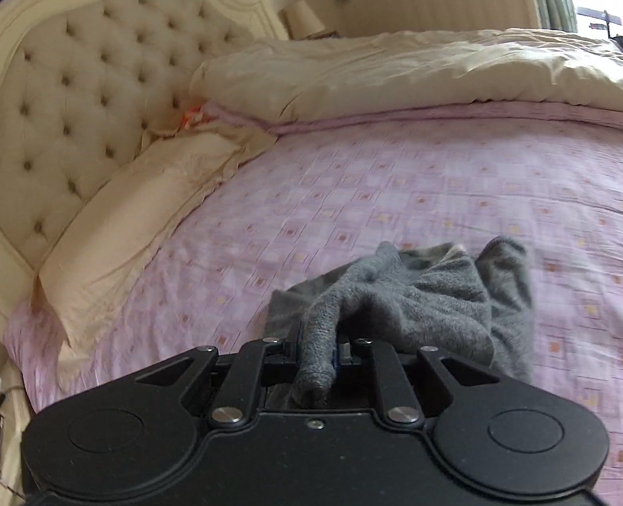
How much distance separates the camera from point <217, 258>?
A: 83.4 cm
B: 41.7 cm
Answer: B: 41.7 cm
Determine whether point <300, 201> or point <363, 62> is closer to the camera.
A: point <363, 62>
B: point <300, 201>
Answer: B: point <300, 201>
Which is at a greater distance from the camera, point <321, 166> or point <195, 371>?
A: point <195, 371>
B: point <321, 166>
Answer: B: point <321, 166>
